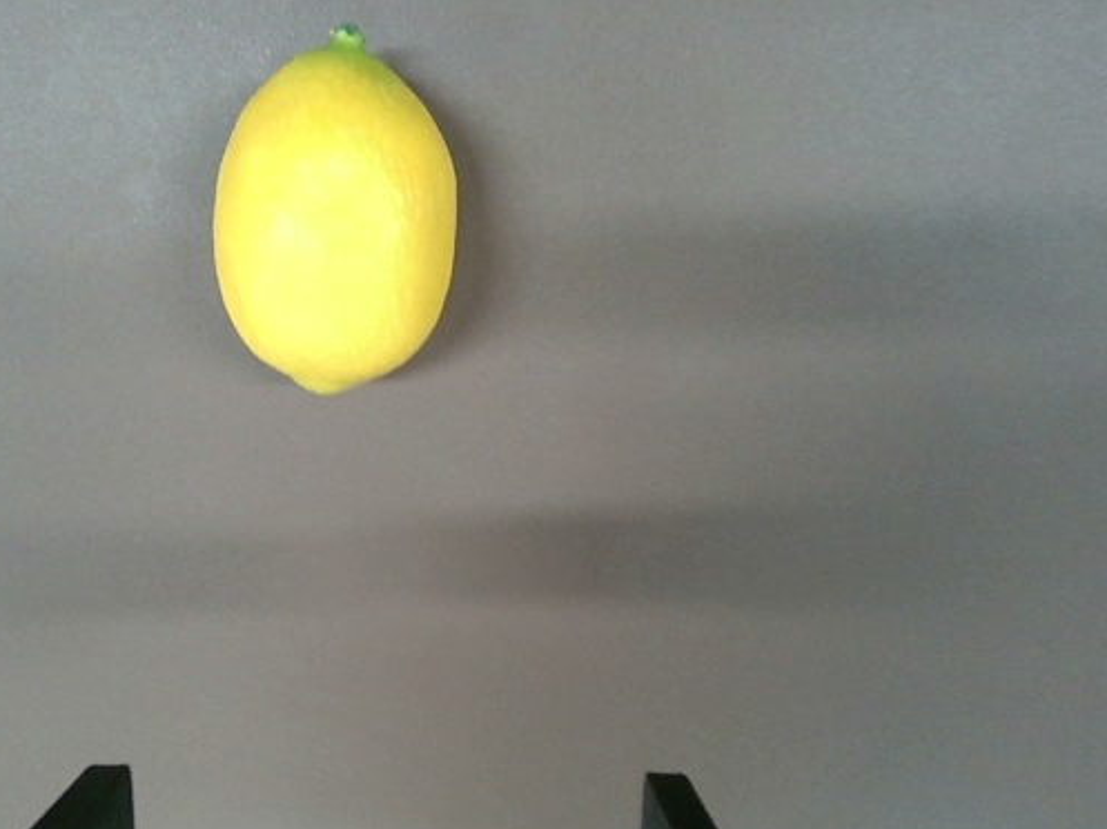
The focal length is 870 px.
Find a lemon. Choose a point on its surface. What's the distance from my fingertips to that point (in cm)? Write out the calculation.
Where the fingertips would meet: at (389, 815), depth ≈ 16.4 cm
Lemon: at (335, 194), depth ≈ 20.0 cm
Ahead = object depth - fingertip depth = 20.0 - 16.4 = 3.6 cm
Right of the fingertips ≈ -1.5 cm
Down from the fingertips ≈ -13.0 cm
Straight-line distance = √(ahead² + right² + down²) = √(3.6² + (-1.5)² + (-13.0)²) = 13.6 cm
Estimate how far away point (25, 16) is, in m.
0.237
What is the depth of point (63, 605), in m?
0.303
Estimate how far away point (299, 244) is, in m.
0.203
